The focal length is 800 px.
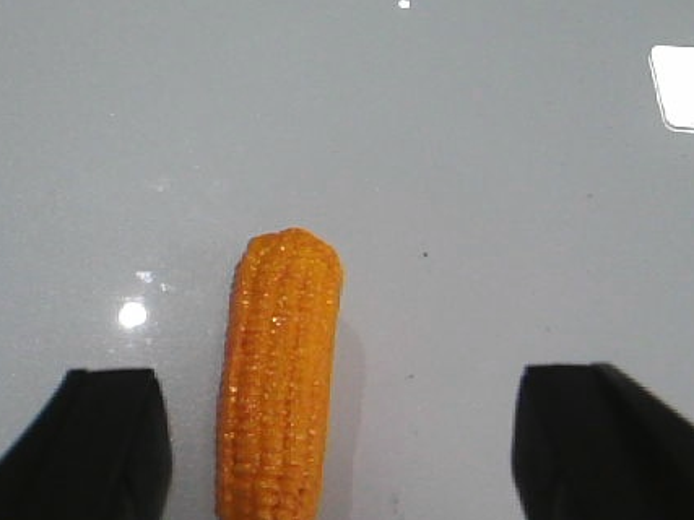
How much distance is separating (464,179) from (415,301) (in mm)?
79

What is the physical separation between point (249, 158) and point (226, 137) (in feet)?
0.07

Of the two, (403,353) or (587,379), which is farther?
(403,353)

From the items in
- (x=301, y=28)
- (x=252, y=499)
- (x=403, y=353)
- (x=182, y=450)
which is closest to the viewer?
(x=252, y=499)

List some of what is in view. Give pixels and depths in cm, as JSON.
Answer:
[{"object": "corn", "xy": [277, 392], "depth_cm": 29.5}]

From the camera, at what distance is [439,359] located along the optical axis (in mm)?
349

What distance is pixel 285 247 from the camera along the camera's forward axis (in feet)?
1.07

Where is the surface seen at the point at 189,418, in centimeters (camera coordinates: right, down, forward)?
(-6.4, 6.4, 32.8)

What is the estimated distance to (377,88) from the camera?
0.44 metres

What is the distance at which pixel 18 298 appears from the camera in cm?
35.4

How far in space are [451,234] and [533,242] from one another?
40mm

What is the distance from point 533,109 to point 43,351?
28.0 centimetres

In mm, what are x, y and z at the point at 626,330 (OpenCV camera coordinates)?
(123, 31, 362)

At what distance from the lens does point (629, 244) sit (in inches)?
15.36

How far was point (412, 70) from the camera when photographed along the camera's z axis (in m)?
0.45

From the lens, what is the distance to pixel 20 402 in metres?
0.33

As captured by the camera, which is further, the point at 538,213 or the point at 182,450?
the point at 538,213

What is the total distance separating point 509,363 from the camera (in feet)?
1.15
